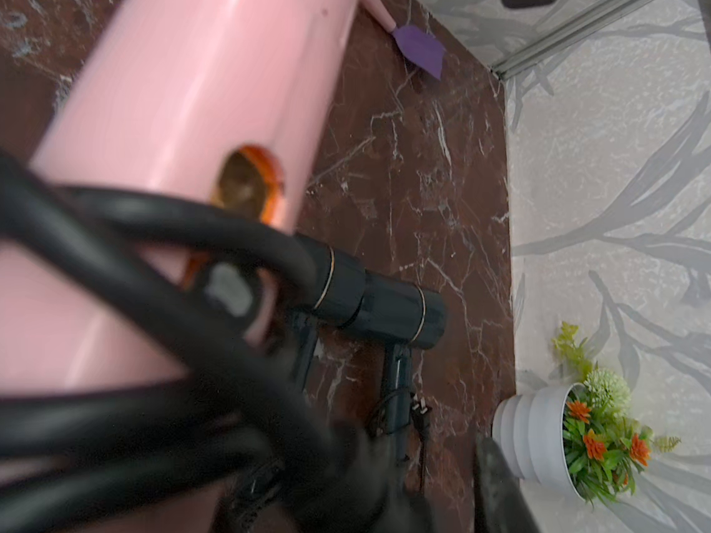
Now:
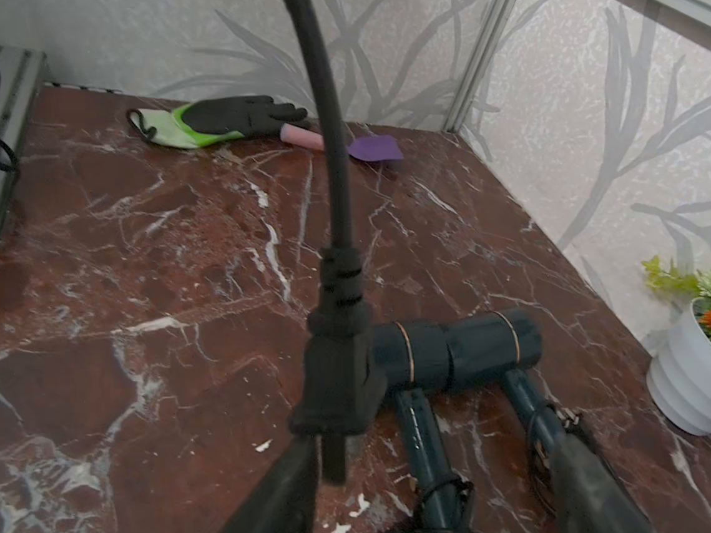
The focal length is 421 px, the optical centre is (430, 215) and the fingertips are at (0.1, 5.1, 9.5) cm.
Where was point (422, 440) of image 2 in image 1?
[295, 356]
